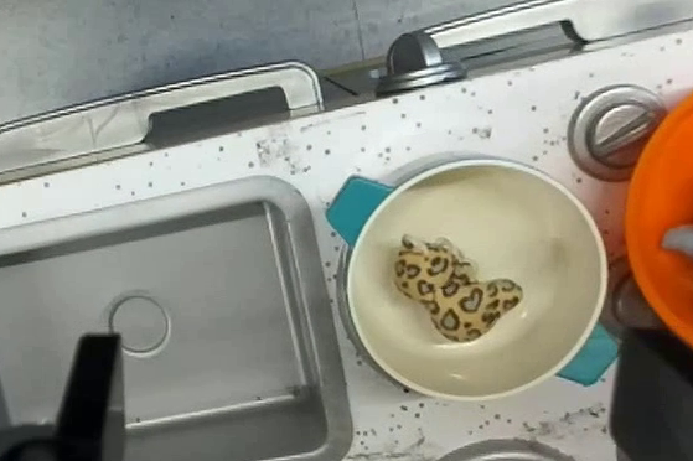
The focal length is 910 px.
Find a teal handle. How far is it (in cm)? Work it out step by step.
Location: (361, 193)
Edge pixels: (336, 231), (372, 181)
Size in the image = √((372 - 336)² + (231 - 181)²) = 62 px
Physical size ≈ 3.4 cm
Depth = focal length × physical size / size in the image = 910 × 3.4 / 62 = 49.9 cm
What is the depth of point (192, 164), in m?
0.534
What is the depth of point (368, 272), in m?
0.502
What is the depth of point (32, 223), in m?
0.548
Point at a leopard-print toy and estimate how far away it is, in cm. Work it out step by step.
Location: (433, 274)
Edge pixels: (395, 258), (497, 320)
Size in the image = √((497 - 395)² + (320 - 258)²) = 119 px
Physical size ≈ 6.6 cm
Depth = focal length × physical size / size in the image = 910 × 6.6 / 119 = 50.5 cm
